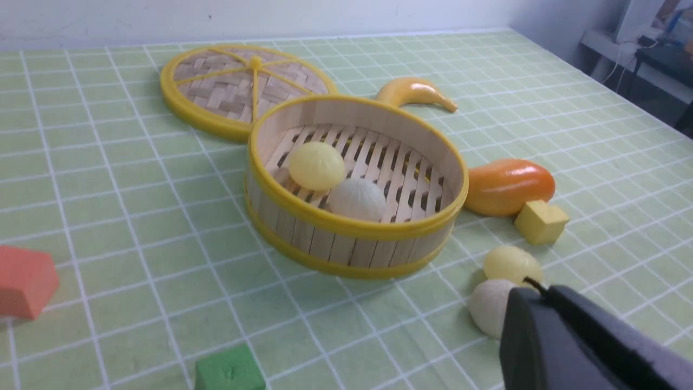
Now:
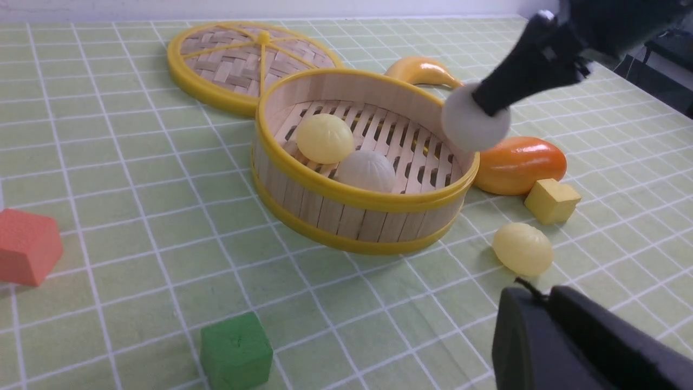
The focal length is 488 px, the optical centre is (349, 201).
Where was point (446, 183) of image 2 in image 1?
[436, 208]
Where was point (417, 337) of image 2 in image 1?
[408, 362]
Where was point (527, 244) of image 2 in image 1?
[516, 266]
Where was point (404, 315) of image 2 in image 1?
[395, 341]
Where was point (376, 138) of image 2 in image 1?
[367, 162]
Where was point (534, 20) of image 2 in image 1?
moved
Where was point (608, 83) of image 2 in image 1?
[598, 97]
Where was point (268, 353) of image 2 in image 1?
[260, 385]
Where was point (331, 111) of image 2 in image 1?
[323, 137]
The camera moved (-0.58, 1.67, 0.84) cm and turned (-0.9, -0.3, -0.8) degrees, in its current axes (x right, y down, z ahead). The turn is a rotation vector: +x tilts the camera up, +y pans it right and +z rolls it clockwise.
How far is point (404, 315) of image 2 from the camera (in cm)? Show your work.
In image 1: (395, 341)
Lens distortion: small
Corrected for the turn = (395, 341) rotated by (0.9, 0.3, 0.8) degrees = (395, 333)
Parallax in y = 333 - 315 = 18 px
Pixels from centre = 333 - 201 = 132 px
Depth = (focal length * move down - pixels from centre * move ahead) / parallax = (488 * 1.67 - 132 * 0.84) / 18 = (814.96 - 110.88) / 18 = 704.08 / 18 = 39.1 cm
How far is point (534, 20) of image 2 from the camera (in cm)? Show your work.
In image 1: it moved, so can't triangulate
Depth by eye ≈ 34.1 cm
